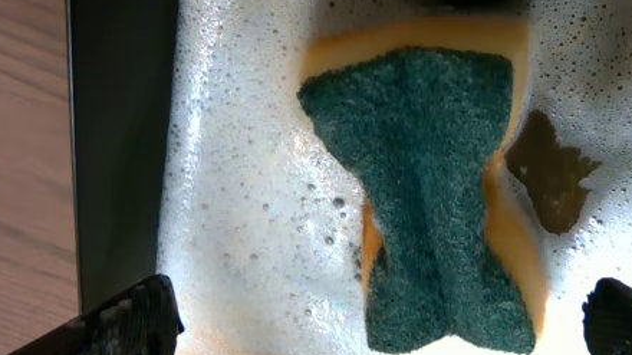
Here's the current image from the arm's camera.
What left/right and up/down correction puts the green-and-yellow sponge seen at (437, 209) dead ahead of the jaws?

1.3 cm right, 1.4 cm up.

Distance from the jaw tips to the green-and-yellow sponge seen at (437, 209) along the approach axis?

1.3 cm.

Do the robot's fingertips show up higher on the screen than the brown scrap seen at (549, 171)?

No.

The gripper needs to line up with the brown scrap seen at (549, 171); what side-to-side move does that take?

4.8 cm right.

